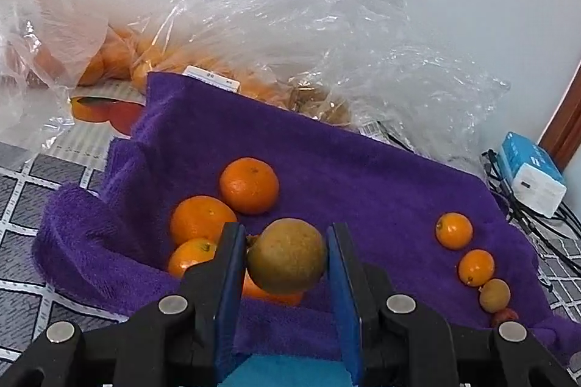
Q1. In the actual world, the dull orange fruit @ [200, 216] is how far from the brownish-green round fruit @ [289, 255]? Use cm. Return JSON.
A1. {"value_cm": 11.0}

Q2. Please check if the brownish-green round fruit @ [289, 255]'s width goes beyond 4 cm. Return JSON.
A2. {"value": false}

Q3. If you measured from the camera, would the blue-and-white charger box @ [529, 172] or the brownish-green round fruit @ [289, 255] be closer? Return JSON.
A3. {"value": "brownish-green round fruit"}

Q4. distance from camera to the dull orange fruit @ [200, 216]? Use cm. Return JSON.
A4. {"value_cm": 20.3}

